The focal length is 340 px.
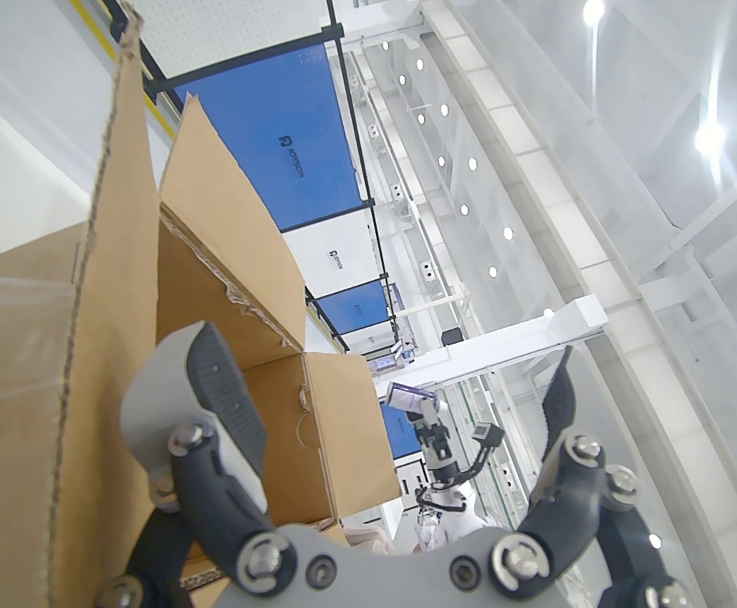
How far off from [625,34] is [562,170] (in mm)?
1840

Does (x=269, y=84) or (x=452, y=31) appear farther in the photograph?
(x=452, y=31)

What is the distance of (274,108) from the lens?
2279 mm

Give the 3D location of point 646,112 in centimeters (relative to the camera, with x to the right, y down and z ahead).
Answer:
(343.8, -241.6, 399.3)

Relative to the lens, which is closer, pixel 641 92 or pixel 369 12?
pixel 641 92

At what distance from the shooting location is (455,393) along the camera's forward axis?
23.797 feet

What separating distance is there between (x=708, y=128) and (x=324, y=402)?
5201 millimetres

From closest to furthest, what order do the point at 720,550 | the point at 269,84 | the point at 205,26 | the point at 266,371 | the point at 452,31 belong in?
the point at 266,371
the point at 205,26
the point at 269,84
the point at 720,550
the point at 452,31

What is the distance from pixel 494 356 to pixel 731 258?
3101mm

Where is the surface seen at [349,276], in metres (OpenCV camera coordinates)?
(-0.210, -0.323, 4.143)

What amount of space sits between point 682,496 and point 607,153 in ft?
15.633

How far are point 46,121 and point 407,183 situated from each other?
24.609 ft

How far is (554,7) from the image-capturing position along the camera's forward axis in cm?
471.0

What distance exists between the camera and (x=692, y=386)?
12.729 ft

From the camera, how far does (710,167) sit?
11.339 feet

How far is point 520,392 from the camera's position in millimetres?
6656

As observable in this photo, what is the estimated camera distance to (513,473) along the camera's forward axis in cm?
630.7

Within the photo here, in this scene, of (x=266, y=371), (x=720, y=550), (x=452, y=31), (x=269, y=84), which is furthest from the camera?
(x=452, y=31)

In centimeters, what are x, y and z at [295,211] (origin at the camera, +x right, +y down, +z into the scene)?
(-62.6, -79.9, 307.1)

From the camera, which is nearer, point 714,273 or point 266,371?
point 266,371

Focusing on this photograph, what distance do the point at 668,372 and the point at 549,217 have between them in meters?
2.716

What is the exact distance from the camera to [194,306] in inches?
13.46

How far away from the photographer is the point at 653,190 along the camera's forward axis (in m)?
4.162
